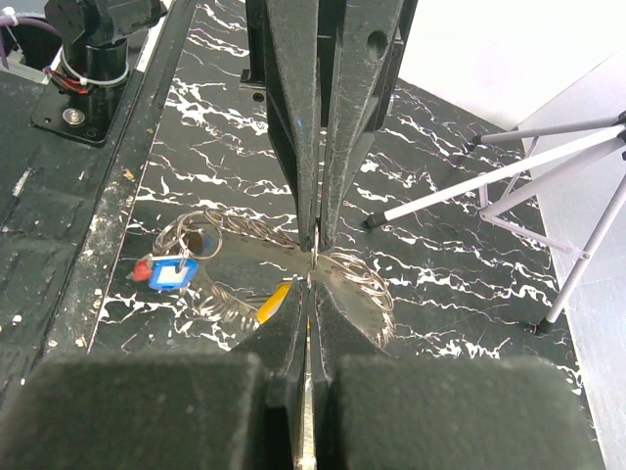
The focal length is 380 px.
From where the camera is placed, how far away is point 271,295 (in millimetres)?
427

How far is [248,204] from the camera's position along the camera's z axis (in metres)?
0.463

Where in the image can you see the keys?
(272,303)

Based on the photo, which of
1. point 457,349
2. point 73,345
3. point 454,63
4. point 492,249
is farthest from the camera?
point 454,63

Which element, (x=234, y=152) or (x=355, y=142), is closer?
(x=355, y=142)

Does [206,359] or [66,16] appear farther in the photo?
[66,16]

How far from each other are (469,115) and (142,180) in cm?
64.7

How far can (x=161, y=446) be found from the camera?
0.029m

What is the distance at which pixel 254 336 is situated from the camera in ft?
0.296

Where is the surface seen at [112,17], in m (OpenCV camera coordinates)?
(-0.179, -0.198, 0.339)

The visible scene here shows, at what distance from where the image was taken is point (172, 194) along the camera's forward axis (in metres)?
0.424

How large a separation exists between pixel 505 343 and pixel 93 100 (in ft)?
2.063

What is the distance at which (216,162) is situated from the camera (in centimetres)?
46.6

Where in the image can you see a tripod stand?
(509, 176)

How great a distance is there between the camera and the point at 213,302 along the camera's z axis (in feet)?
1.298

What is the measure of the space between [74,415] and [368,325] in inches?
18.31

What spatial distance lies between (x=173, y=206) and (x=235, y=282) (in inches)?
4.23

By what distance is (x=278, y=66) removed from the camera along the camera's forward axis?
0.141 m

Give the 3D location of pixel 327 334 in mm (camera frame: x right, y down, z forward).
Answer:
(3, 23, 91)
